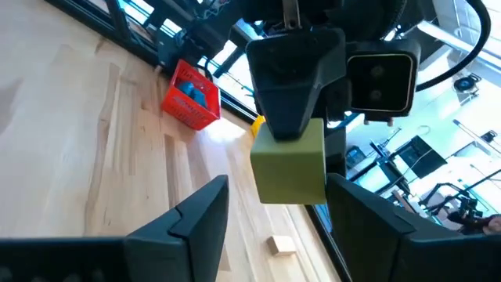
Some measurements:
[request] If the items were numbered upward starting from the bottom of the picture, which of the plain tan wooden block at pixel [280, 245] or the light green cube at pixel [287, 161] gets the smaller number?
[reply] The plain tan wooden block.
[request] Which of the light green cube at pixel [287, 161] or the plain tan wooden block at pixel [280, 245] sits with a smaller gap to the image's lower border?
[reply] The plain tan wooden block.
